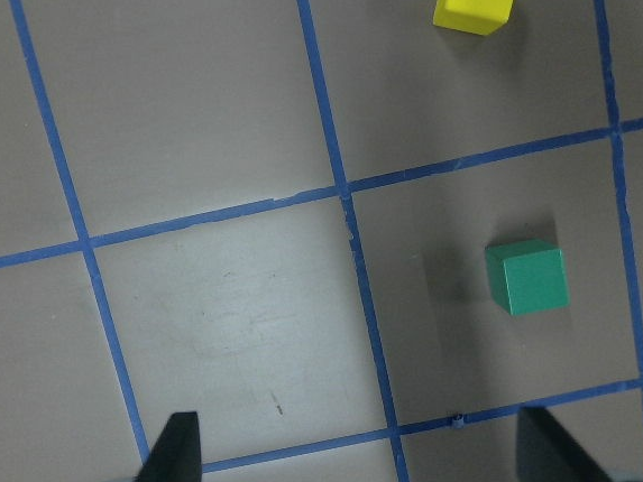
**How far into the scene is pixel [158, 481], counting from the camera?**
approximately 11.2 cm

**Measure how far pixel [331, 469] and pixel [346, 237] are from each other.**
approximately 22.9 cm

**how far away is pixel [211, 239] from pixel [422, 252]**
approximately 19.2 cm

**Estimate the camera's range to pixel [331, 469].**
approximately 50.9 cm

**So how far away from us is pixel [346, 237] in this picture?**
approximately 47.1 cm

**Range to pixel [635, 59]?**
approximately 44.5 cm

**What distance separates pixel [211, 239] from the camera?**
approximately 47.0 cm

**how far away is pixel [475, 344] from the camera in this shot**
approximately 48.8 cm

